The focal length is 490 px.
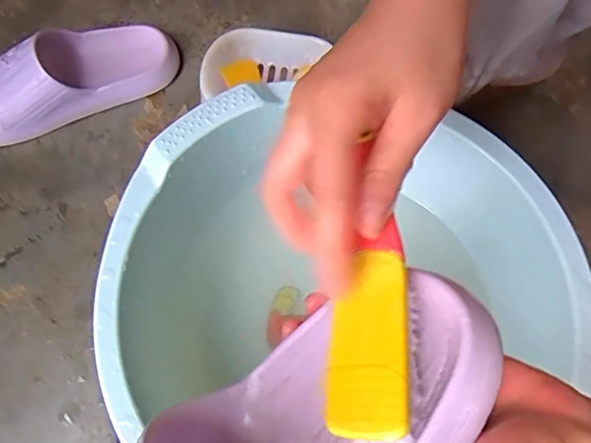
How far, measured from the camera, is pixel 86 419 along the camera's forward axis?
0.467 metres

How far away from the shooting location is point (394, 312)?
0.219 m

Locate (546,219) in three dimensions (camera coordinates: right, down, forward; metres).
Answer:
(0.192, -0.002, 0.386)

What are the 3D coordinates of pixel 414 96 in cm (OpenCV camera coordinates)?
(5.1, -5.4, 21.6)

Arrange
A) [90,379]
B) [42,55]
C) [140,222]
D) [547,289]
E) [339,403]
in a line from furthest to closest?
[42,55] > [90,379] > [547,289] > [140,222] > [339,403]

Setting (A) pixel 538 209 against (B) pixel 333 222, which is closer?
(B) pixel 333 222

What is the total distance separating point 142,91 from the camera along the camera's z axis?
576 millimetres

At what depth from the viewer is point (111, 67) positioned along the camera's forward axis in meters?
0.565

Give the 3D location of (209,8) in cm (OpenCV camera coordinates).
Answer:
(-11.0, -27.0, 62.4)

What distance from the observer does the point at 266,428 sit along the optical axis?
0.768 feet

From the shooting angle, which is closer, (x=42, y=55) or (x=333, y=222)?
(x=333, y=222)

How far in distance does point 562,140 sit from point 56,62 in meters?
0.567

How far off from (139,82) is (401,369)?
0.479m

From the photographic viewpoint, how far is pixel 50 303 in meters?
0.502

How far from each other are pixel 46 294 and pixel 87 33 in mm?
306

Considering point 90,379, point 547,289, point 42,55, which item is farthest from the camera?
point 42,55

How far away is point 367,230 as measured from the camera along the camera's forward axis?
0.748ft

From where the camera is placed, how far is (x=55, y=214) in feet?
1.761

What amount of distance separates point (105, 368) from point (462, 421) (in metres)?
0.244

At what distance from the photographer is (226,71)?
0.557 m

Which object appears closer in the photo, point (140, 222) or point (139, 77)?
point (140, 222)

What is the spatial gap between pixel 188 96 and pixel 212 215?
0.205 metres

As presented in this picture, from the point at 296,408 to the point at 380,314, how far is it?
63mm
